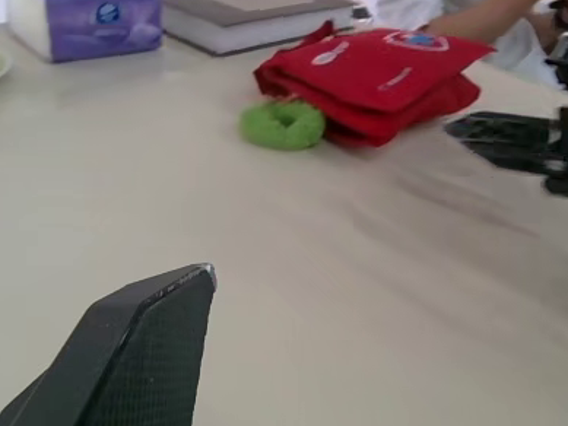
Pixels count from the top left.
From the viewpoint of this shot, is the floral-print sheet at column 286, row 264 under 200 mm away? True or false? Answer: no floral-print sheet in this image
